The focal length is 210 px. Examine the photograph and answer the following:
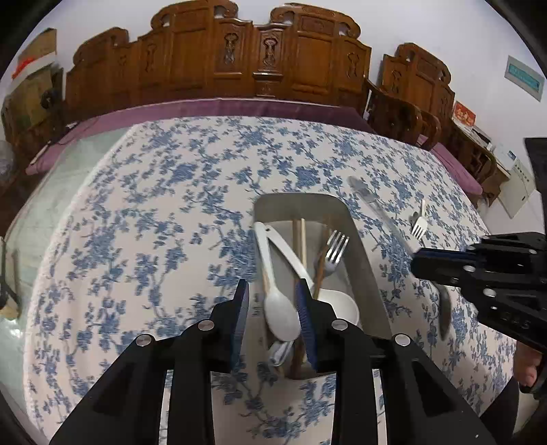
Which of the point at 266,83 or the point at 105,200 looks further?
the point at 266,83

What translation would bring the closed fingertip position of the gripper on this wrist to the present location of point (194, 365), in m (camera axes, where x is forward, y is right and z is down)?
(-0.074, -0.026, 0.009)

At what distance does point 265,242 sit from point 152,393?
8.60 inches

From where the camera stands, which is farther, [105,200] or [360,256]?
[105,200]

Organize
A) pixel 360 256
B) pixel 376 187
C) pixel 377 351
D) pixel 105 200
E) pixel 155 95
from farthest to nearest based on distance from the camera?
pixel 155 95 > pixel 376 187 > pixel 105 200 > pixel 360 256 > pixel 377 351

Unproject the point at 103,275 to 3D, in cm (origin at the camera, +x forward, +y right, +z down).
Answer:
(21.3, -23.1, 5.8)

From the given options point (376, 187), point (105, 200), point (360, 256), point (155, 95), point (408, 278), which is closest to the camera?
point (360, 256)

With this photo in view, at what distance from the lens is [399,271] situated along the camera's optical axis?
0.271 meters

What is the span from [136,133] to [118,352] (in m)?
0.543

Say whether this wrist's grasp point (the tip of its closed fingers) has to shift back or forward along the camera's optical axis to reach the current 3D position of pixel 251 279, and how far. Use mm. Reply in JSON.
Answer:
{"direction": "forward", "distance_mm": 113}

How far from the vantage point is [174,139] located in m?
0.427

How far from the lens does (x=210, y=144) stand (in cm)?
41.8

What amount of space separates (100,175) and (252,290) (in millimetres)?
416

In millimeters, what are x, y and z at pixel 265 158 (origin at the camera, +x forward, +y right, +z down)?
(401, -15, -147)

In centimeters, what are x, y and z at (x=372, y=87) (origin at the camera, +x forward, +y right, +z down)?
(85.7, 54.8, -79.9)

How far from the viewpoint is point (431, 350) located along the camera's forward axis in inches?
7.63

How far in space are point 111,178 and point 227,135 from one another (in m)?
0.283

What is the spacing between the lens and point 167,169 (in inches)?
13.93

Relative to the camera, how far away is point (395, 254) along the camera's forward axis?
290mm

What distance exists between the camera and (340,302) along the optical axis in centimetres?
21.6

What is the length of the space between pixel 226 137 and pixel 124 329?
428mm

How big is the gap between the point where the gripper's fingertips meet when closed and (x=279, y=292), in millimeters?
99

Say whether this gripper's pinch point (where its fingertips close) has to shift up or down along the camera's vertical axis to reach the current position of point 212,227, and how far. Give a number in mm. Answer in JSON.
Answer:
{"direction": "up", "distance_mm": 42}

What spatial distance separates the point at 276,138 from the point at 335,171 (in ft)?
0.542

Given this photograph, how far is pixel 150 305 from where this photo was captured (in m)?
0.205

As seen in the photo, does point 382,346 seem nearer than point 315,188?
Yes

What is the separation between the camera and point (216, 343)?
0.072 m
